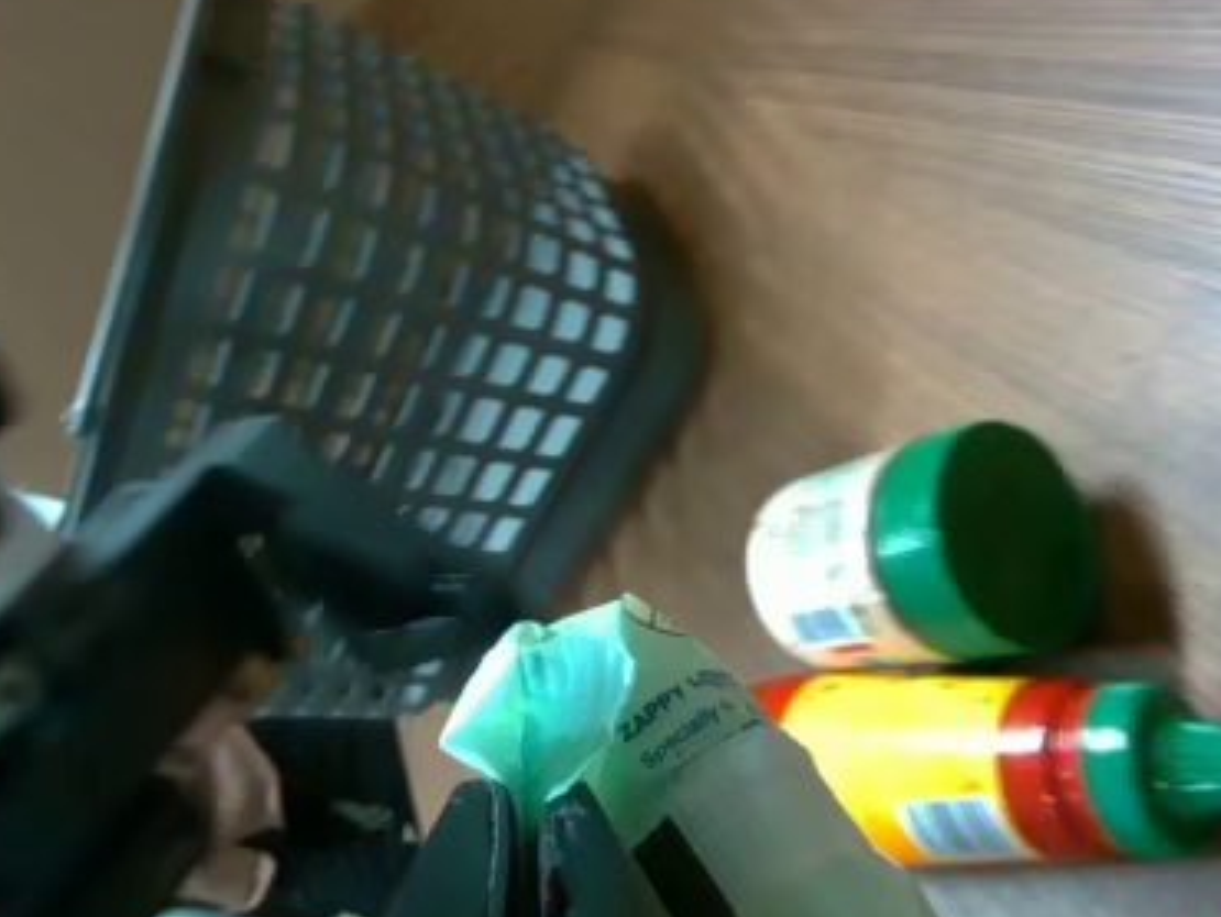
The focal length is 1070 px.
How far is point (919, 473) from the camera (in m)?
0.29
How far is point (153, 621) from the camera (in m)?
0.23
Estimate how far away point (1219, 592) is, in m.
0.27
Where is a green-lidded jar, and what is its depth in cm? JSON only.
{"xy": [925, 549], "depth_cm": 28.6}
